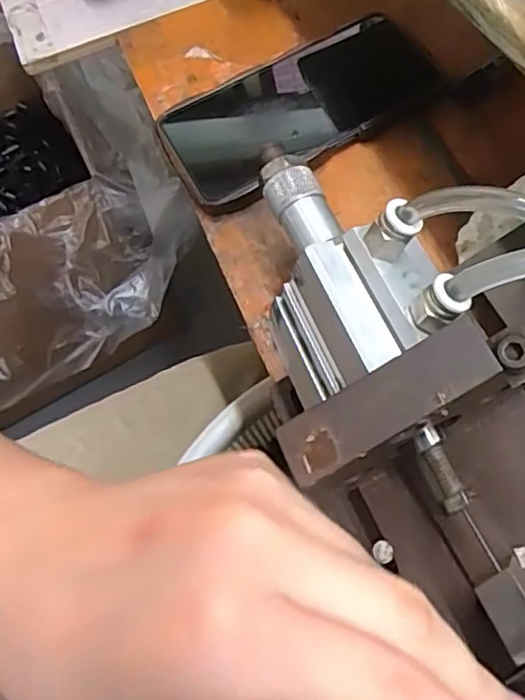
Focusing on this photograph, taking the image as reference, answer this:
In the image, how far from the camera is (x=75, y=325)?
2.453 ft

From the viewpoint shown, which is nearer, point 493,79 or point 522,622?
point 522,622

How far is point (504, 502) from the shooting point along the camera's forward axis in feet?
0.764

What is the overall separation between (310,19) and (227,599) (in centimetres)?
35.8

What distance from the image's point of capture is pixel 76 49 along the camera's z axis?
39.5 cm

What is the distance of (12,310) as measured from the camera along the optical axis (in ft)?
2.283

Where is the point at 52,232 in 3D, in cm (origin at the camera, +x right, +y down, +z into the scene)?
(-22.7, -13.6, 67.8)

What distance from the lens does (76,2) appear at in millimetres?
410

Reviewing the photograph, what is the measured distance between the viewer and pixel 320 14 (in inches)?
14.54

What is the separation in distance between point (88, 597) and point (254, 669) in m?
0.045

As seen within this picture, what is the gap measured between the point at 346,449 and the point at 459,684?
6.1 cm

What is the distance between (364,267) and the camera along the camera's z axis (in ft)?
0.686

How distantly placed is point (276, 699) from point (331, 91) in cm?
30.8

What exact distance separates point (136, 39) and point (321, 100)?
5.57 inches

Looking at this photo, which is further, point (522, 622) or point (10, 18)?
point (10, 18)

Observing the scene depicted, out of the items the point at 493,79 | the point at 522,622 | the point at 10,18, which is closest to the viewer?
the point at 522,622

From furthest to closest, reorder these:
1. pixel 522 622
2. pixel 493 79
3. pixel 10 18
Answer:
pixel 10 18 > pixel 493 79 > pixel 522 622

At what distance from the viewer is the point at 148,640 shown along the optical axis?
0.498 feet

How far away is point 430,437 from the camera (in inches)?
8.37

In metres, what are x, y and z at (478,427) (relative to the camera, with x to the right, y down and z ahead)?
(0.085, 0.028, 0.240)

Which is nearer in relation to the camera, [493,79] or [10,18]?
[493,79]

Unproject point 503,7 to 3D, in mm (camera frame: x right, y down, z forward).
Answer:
(85, -121, 184)

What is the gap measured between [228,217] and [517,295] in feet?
0.535
